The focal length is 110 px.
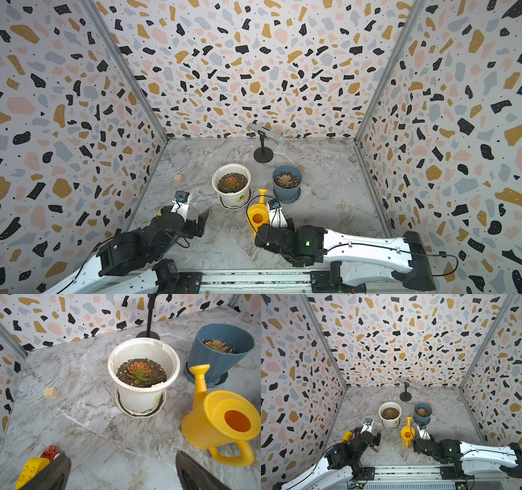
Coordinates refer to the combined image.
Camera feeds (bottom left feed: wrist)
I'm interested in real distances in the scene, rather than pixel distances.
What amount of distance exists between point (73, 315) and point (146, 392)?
51.4 centimetres

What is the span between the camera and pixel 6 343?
45.4 centimetres

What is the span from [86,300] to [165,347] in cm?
42.5

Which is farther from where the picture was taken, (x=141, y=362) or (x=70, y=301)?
(x=70, y=301)

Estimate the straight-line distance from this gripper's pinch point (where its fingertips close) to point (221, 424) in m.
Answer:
0.205

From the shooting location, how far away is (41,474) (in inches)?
2.39

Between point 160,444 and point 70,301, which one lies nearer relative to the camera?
point 160,444

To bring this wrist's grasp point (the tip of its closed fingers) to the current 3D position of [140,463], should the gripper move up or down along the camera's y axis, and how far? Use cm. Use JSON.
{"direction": "down", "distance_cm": 11.7}

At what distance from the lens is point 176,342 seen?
0.513 m

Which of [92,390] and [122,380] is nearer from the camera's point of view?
[122,380]

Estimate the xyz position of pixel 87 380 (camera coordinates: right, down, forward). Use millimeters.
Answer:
(-169, -40, 412)

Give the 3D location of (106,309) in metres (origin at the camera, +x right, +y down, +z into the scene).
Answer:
(-0.117, -0.363, 0.525)

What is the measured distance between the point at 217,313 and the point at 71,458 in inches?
35.37

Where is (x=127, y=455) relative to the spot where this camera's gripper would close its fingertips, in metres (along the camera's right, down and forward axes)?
(-0.002, 0.104, 0.191)

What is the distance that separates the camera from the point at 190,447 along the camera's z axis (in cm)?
29.8

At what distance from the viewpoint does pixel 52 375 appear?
1.401ft

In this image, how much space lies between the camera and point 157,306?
0.598 meters

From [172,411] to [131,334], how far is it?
40.3 centimetres

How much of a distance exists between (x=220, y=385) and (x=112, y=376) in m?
0.378

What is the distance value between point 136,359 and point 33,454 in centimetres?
39.1

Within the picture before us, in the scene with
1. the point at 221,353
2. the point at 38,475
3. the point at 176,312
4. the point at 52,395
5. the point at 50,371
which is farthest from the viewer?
the point at 176,312

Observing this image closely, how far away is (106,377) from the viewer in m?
0.417

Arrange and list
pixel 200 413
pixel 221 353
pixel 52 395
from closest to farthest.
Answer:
pixel 200 413, pixel 221 353, pixel 52 395

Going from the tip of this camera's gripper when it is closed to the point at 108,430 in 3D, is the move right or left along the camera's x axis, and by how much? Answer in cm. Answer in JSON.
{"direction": "left", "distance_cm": 5.9}

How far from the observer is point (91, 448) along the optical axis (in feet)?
0.957

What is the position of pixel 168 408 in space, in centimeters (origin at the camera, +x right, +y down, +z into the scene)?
(11.7, 5.1, 35.2)

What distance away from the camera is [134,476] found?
0.261 meters
